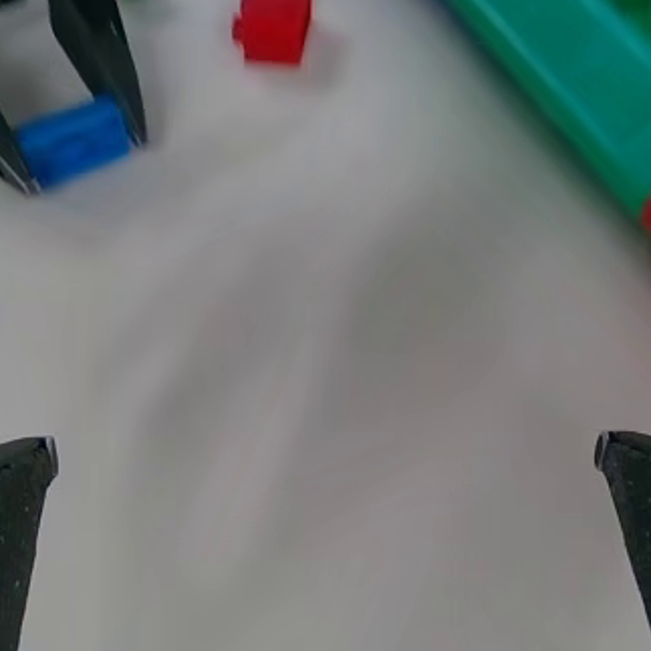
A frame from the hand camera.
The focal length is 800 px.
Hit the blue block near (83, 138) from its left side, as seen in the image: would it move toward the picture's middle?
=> Yes.
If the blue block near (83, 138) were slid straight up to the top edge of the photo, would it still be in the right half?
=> No.
